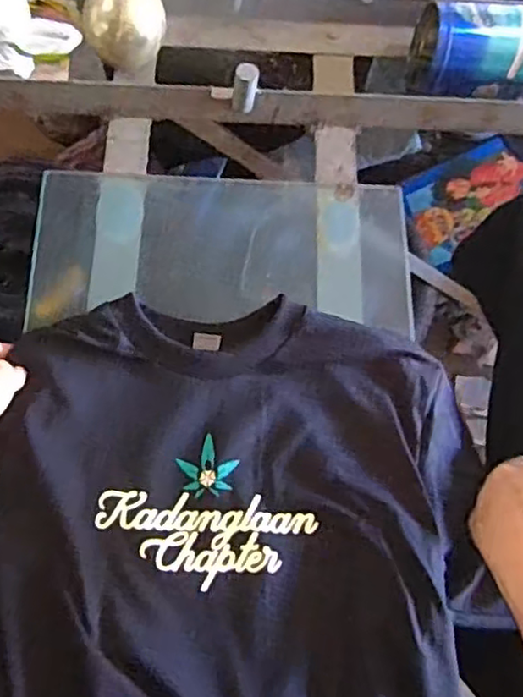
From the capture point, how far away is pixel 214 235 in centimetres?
73.8

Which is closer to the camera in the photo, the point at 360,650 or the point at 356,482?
the point at 360,650

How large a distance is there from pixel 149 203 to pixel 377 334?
29.0 centimetres

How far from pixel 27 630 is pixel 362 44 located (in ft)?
2.564

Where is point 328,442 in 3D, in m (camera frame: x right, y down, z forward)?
(0.063, 0.094, 0.645)

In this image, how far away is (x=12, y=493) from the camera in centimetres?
58.3

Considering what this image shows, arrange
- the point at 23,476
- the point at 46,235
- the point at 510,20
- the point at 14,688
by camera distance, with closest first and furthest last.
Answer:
the point at 14,688
the point at 23,476
the point at 46,235
the point at 510,20

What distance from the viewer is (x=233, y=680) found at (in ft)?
1.810

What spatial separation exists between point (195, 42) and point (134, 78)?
0.310 ft

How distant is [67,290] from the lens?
69.2cm

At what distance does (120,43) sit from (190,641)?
0.662 metres

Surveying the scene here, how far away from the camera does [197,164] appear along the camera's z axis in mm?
1341

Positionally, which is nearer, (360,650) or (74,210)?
(360,650)

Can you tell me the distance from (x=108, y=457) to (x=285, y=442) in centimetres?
17.3

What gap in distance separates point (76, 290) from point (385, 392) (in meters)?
0.341

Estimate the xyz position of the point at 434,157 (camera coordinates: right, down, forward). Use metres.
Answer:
(0.335, -0.374, 1.387)

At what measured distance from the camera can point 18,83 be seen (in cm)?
74.7

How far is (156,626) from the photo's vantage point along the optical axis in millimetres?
563

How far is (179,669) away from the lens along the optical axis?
55.2cm

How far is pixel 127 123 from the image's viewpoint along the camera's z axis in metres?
0.780

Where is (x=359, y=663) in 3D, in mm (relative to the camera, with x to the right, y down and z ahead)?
(83, 275, 559)

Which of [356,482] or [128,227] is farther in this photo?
[128,227]

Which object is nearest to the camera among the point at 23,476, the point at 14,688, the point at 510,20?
the point at 14,688
